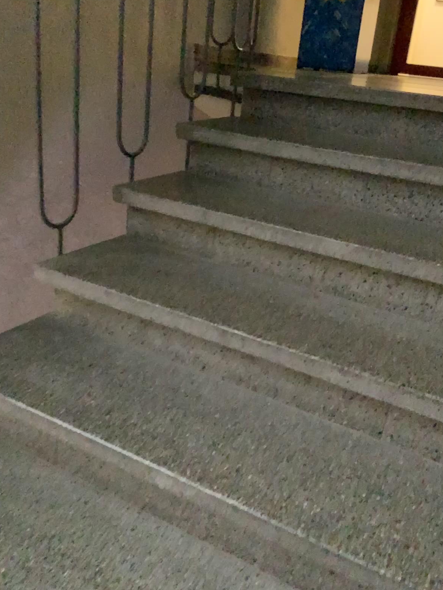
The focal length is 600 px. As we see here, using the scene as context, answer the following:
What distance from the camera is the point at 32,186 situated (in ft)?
6.59

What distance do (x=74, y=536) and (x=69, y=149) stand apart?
1396 millimetres

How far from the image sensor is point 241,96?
214 cm

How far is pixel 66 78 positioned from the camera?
2.03m

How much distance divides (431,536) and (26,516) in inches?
30.0

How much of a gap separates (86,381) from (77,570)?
414 millimetres

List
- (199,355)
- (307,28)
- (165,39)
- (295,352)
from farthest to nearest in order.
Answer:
(307,28) > (165,39) > (199,355) > (295,352)

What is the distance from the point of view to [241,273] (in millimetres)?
1624

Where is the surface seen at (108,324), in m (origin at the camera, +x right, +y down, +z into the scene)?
(-0.29, 0.08, 1.56)

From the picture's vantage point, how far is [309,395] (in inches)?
51.5

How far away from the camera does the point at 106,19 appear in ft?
7.08

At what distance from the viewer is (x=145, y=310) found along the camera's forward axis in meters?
1.44

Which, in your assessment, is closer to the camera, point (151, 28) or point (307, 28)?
point (151, 28)

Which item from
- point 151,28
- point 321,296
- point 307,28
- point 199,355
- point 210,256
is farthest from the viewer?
point 307,28

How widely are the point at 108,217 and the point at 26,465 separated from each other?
4.56 feet

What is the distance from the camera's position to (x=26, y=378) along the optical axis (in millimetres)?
1363

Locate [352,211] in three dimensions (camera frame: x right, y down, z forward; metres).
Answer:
(0.37, -0.23, 1.68)

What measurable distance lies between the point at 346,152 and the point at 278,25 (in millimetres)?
2386

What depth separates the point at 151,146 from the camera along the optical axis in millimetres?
2701

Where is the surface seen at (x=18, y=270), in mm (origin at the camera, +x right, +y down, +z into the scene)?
(-685, -81, 2037)

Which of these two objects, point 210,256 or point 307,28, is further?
point 307,28

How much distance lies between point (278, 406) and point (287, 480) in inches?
9.1

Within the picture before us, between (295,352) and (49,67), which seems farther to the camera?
(49,67)
